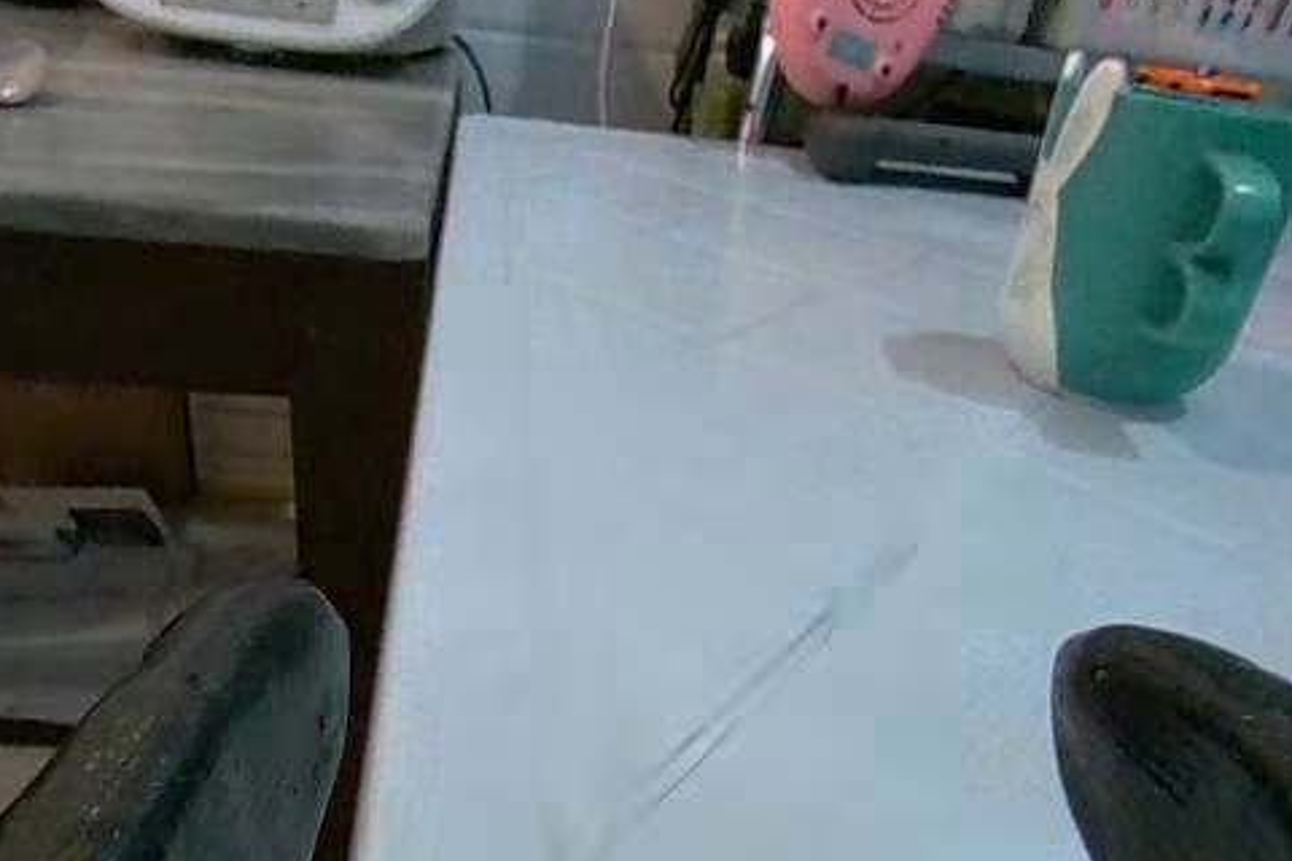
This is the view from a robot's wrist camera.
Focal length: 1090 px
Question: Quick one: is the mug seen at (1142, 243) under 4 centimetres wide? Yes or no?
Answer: No

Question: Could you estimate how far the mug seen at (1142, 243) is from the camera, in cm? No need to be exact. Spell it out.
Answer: Thirty-three centimetres

